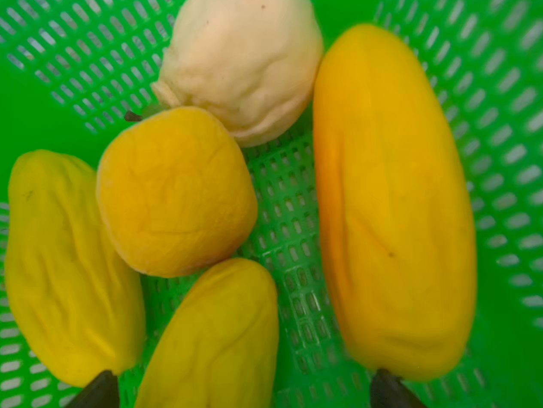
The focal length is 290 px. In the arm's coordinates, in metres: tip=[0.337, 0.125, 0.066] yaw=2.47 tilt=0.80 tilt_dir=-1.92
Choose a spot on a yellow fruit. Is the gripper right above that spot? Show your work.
Yellow fruit: at (392, 196)
Spot straight below the gripper: (239, 383)
Gap right in the picture ~ 0.052 m
Gap up in the picture ~ 0.055 m
Picture right, in the arm's axes = (cos(yaw), sin(yaw)) = (cos(2.47), sin(2.47)) = (-0.783, 0.622)
Picture up, in the arm's axes = (-sin(yaw), cos(yaw)) = (-0.622, -0.783)
Move = gap right * picture right + gap up * picture up = 0.052 * (-0.783, 0.622) + 0.055 * (-0.622, -0.783) = (-0.075, -0.011) m
Target = tip + move = (0.337, 0.125) + (-0.075, -0.011) = (0.262, 0.114) m
Distance to move = sqrt((-0.075)**2 + (-0.011)**2) = 0.076 m
Lined up (within 0.02 m)? 0.076 >= 0.02, so no
